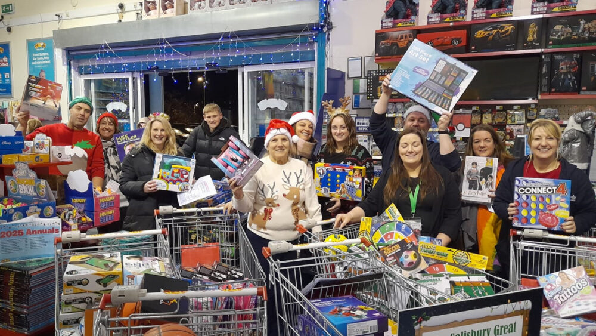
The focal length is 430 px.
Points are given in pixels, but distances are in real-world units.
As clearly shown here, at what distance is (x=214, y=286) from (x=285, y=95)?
4789 millimetres

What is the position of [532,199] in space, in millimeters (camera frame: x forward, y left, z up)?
(2334, -1272, -171)

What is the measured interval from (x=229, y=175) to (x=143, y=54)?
5.60 metres

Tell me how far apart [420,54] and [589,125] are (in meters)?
2.05

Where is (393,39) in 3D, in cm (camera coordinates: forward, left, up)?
(513, -114, 153)

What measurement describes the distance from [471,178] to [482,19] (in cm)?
260

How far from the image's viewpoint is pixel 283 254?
2.86m

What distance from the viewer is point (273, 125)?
3006 millimetres

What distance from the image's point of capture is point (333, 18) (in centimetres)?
589

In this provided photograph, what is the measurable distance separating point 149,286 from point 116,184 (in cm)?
286

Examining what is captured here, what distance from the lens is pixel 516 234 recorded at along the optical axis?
2.36 metres

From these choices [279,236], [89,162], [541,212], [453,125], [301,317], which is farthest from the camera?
[453,125]

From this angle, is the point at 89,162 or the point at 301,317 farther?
the point at 89,162

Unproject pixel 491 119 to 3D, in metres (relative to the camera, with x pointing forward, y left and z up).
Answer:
(4.89, -2.20, 0.55)

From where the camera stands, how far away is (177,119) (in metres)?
7.88

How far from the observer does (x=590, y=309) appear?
72.6 inches

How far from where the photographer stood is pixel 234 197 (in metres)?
2.72

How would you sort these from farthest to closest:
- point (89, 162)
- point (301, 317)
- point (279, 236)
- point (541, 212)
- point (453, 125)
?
1. point (453, 125)
2. point (89, 162)
3. point (279, 236)
4. point (541, 212)
5. point (301, 317)

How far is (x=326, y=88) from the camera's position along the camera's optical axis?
570 centimetres

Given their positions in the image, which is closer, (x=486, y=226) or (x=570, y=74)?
(x=486, y=226)

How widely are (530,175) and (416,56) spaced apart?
103 cm

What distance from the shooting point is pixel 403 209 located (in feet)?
8.39
